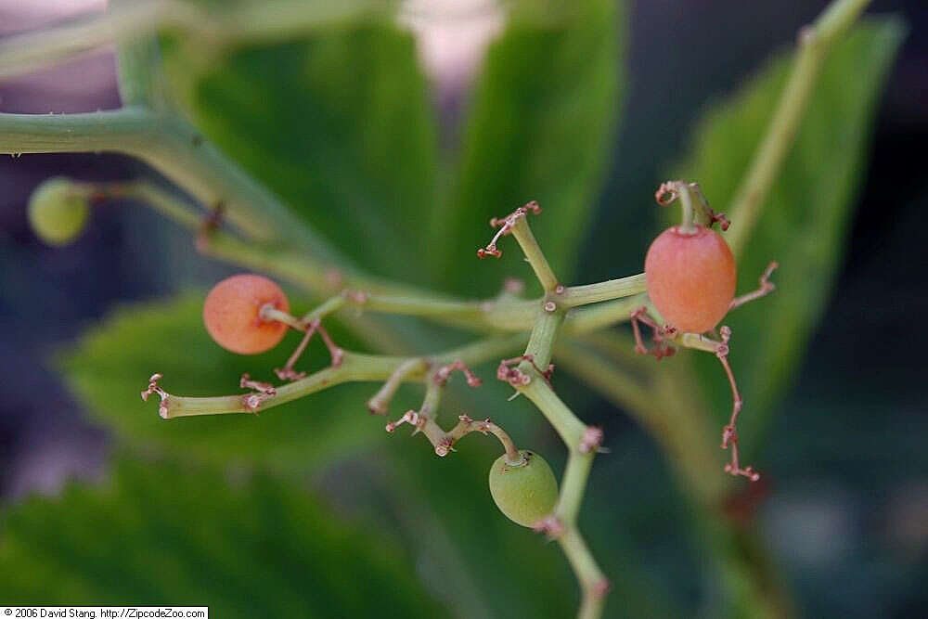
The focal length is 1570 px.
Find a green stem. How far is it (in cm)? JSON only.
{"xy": [340, 376], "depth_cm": 13.8}
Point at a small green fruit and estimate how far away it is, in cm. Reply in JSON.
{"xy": [523, 488], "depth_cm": 12.2}
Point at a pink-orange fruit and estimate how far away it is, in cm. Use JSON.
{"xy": [690, 277], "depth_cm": 12.1}
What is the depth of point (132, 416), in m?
0.200
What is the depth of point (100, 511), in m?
0.188
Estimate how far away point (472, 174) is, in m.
0.207
